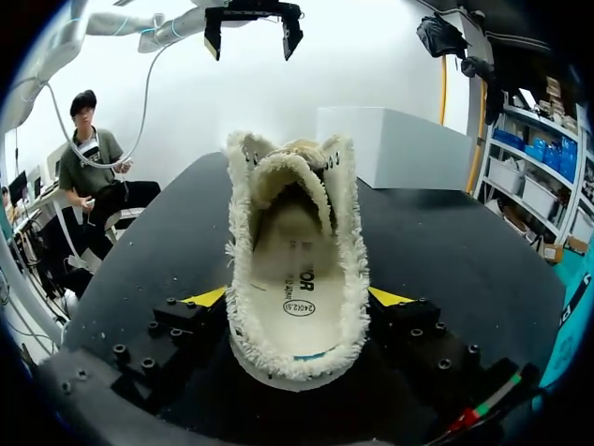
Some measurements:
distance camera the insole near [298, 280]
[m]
The camera is 0.120 m from the insole near [298, 280].
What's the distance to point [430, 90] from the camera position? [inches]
The camera is 43.8 in from point [430, 90].
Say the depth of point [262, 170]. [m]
0.117 m, roughly.
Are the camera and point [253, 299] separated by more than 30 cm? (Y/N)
N
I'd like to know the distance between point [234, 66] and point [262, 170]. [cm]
152.4 cm
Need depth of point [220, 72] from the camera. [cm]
Estimated at 106.4 cm.
